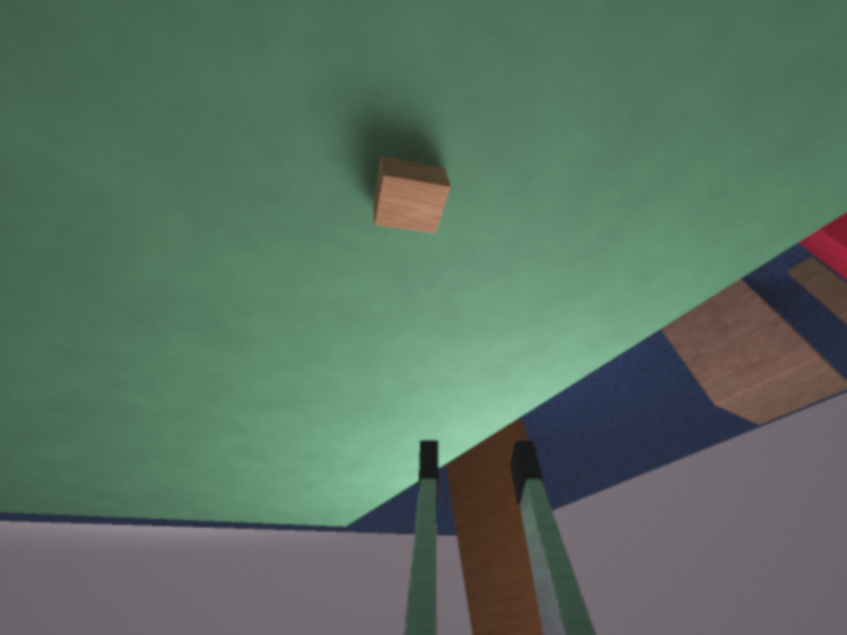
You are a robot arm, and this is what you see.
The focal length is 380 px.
Does the ray from the fingers go within 0.02 m of the block at pixel (409, 195)? (yes/no)

no

how far in front of the tool tip is pixel (380, 136), along the approach

0.237 m

What's the fingertip-to-target distance if the target is pixel (528, 4)?

0.276 m

